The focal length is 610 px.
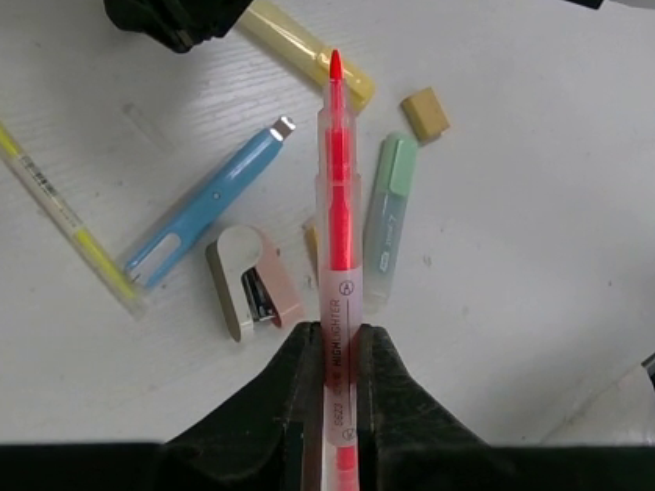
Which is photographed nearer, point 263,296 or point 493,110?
point 263,296

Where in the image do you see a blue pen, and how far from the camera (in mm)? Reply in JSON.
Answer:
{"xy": [207, 204], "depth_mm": 358}

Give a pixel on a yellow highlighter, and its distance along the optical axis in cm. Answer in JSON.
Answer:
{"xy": [305, 49], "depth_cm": 39.9}

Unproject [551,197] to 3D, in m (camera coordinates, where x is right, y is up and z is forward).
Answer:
(0.179, 0.038, 0.479)

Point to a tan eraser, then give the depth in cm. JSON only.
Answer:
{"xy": [425, 114], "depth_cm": 42.9}

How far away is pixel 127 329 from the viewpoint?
34.0 cm

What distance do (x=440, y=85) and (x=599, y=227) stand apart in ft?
0.598

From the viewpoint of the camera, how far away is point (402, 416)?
0.284 feet

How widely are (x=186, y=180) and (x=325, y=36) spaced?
0.141 metres

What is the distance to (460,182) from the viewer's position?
0.445m

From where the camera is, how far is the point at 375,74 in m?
0.431

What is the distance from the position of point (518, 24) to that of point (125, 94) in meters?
0.315

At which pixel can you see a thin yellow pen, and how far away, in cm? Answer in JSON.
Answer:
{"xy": [46, 196], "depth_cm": 33.4}

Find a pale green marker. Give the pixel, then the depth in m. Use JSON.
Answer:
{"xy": [388, 211], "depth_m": 0.404}

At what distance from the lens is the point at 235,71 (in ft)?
1.275

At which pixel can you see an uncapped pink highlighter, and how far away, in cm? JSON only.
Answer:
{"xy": [340, 222], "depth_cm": 13.0}

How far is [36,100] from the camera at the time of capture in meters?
0.341

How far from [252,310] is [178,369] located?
0.053 meters

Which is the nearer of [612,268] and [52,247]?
[52,247]

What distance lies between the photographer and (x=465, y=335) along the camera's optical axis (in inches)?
16.77

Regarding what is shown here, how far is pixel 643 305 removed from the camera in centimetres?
50.3

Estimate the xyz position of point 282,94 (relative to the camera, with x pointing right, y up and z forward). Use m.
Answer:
(-0.028, 0.096, 0.399)

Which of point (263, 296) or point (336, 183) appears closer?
point (336, 183)
